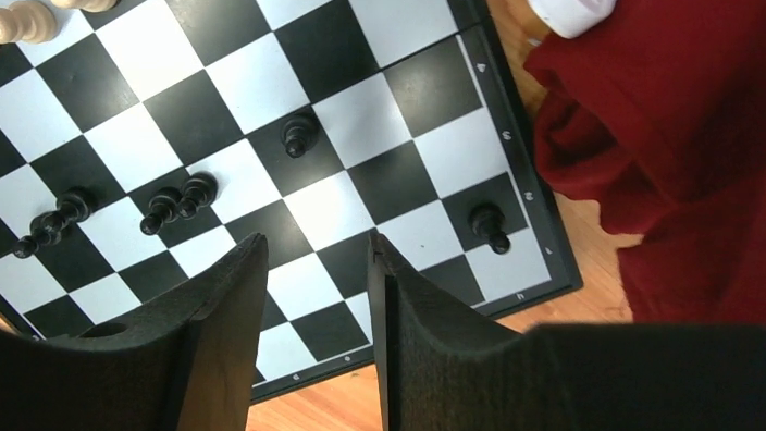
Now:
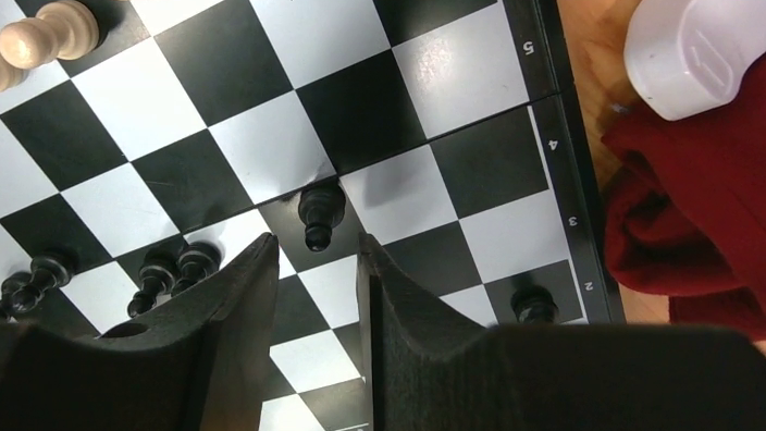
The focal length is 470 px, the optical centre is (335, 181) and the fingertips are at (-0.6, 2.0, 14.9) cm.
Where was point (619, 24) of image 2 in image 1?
out of view
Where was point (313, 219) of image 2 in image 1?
[292, 138]
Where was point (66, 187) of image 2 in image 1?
[88, 129]
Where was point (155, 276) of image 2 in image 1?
[162, 203]
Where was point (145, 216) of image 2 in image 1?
[154, 152]
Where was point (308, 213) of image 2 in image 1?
[288, 138]
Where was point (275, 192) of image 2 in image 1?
[261, 122]
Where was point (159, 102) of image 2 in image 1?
[166, 49]
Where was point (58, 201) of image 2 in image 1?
[81, 142]
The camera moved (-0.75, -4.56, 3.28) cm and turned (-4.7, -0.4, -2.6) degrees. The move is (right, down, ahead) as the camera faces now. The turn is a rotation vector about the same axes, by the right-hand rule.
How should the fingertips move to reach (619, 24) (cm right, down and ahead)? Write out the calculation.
In image 1: out of view, so can't triangulate
Depth by eye ≈ 14.4 cm
Right of the camera = (x - centre x) * depth / focal length = (619 - 335) * 14.4 / 470 = 8.7 cm
Down from the camera = (y - centre y) * depth / focal length = (24 - 181) * 14.4 / 470 = -4.8 cm
From the fingertips = (right, down, depth) - fingertips = (8.7, -4.8, 14.4) - (-0.6, 2.0, 14.9) = (9.3, -6.8, -0.5) cm
If I closed now, would that point be between the fingertips? no
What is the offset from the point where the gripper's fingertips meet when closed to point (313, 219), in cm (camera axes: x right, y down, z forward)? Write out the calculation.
In image 1: (292, 138)
Lens distortion: small
Without the rotation = (292, 138) rotated by (4.7, 0.4, 2.6) degrees = (298, 97)
Disparity in y = 97 - 219 = -122 px
Pixels from centre = 97 - 181 = -84 px
Depth = (focal length * move down - pixels from centre * move ahead) / disparity = (470 * (-4.56) - (-84) * 3.28) / (-122) = (-2143.2 - (-275.52)) / (-122) = -1867.68 / (-122) = 15.3 cm
Right of the camera = (x - centre x) * depth / focal length = (313 - 335) * 15.3 / 470 = -0.7 cm
Down from the camera = (y - centre y) * depth / focal length = (219 - 181) * 15.3 / 470 = 1.2 cm
From the fingertips = (right, down, depth) - fingertips = (-0.7, 1.2, 15.3) - (-0.6, 2.0, 14.9) = (-0.1, -0.8, 0.4) cm
If I closed now, would that point be between the fingertips? maybe
